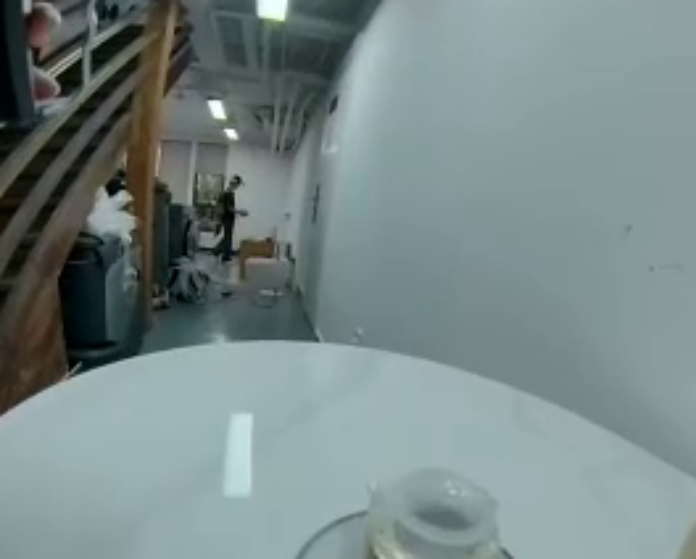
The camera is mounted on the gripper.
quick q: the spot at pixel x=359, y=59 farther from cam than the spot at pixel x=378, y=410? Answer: yes
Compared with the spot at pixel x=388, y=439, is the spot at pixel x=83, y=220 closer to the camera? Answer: no
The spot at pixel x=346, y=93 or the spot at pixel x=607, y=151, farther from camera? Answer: the spot at pixel x=346, y=93
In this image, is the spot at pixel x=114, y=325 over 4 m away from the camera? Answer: no
